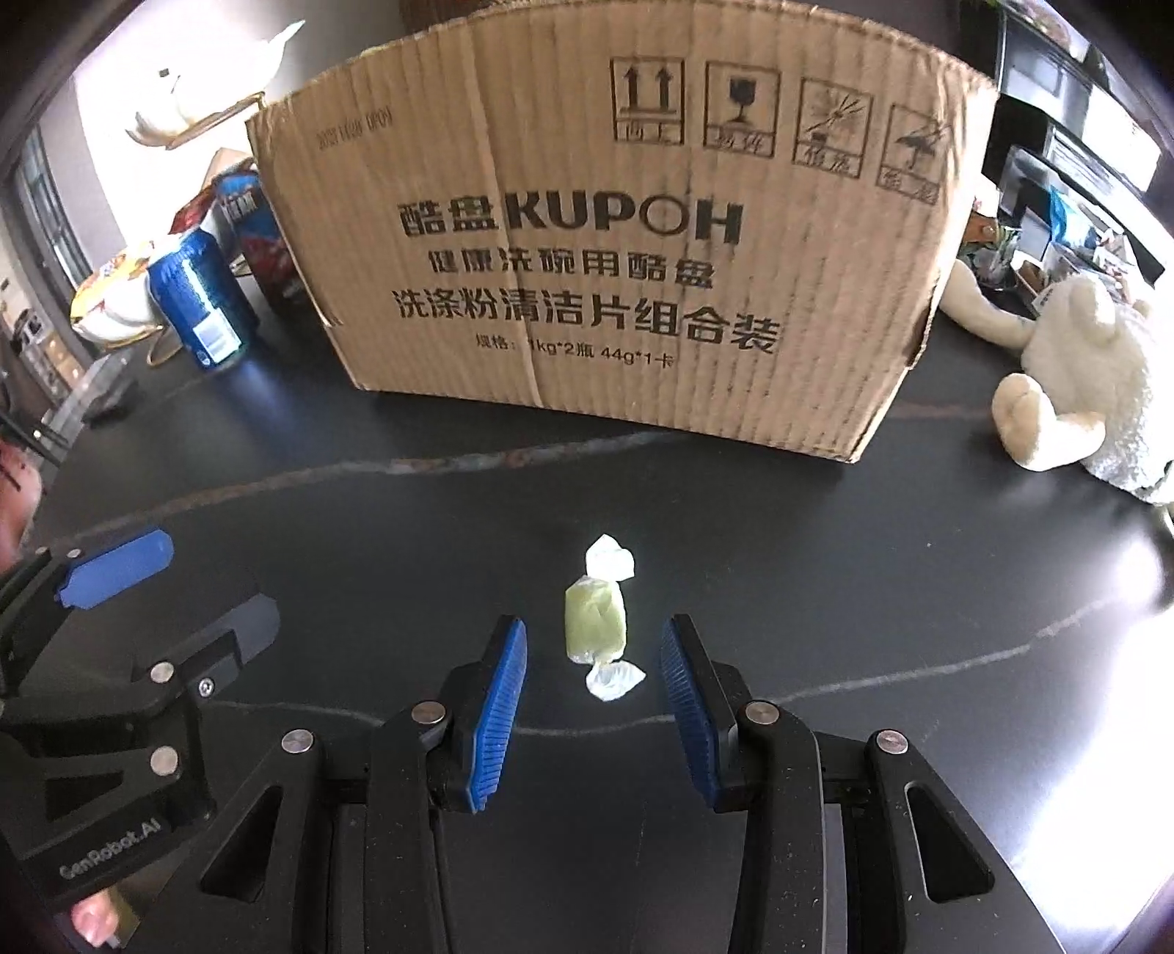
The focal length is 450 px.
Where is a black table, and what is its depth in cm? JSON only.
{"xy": [881, 588], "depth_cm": 13.6}
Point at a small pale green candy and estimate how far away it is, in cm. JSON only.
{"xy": [596, 621], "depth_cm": 13.0}
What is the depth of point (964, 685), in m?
0.112
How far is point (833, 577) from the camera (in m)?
0.141
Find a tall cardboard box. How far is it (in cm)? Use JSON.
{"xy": [624, 243], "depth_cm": 10.9}
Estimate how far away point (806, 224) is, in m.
0.088
